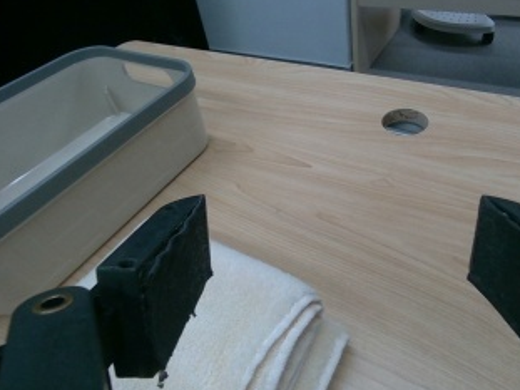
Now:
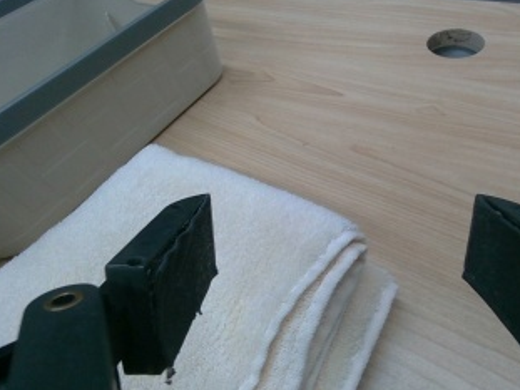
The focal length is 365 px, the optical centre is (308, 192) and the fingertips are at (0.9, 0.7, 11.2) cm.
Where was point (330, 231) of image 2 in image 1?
[293, 296]
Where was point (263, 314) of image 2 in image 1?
[242, 362]
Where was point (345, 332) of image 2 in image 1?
[305, 375]
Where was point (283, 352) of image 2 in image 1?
out of view
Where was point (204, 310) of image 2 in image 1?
[195, 359]
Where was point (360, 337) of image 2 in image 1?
[317, 379]
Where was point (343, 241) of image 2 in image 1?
[303, 304]
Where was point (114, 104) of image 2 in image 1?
[116, 179]
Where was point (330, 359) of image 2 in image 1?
out of view
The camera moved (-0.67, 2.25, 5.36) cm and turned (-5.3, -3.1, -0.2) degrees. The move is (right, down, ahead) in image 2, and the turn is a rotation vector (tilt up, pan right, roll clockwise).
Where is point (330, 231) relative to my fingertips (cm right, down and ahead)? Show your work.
Same point in image 1: (293, 296)
Lens distortion: small
Corrected for the turn = (293, 296) rotated by (5.3, 3.1, 0.2) degrees = (313, 260)
Disparity in y = 260 - 231 = 29 px
Pixels from centre = 260 - 192 = 68 px
Depth = (focal length * move down - pixels from centre * move ahead) / disparity = (365 * 2.25 - 68 * 5.36) / 29 = (821.25 - 364.48) / 29 = 456.77 / 29 = 15.8 cm
Right of the camera = (x - centre x) * depth / focal length = (330 - 308) * 15.8 / 365 = 1.0 cm
Down from the camera = (y - centre y) * depth / focal length = (231 - 192) * 15.8 / 365 = 1.7 cm
Offset = (right, down, depth) - fingertips = (1.0, 1.7, 15.8) - (0.9, 0.7, 11.2) = (0.1, 1.0, 4.6) cm
Is that point where the fingertips would close? no
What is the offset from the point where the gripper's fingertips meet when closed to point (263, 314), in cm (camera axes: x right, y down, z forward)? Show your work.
Same point in image 1: (242, 362)
Lens distortion: small
Corrected for the turn = (242, 362) rotated by (5.3, 3.1, 0.2) degrees = (264, 321)
Disparity in y = 321 - 314 = 7 px, too small to triangulate
Depth ~ 14.8 cm
Right of the camera = (x - centre x) * depth / focal length = (263 - 308) * 14.8 / 365 = -1.8 cm
Down from the camera = (y - centre y) * depth / focal length = (314 - 192) * 14.8 / 365 = 4.9 cm
Offset = (right, down, depth) - fingertips = (-1.8, 4.9, 14.8) - (0.9, 0.7, 11.2) = (-2.7, 4.2, 3.6) cm
Is that point where the fingertips would close? no
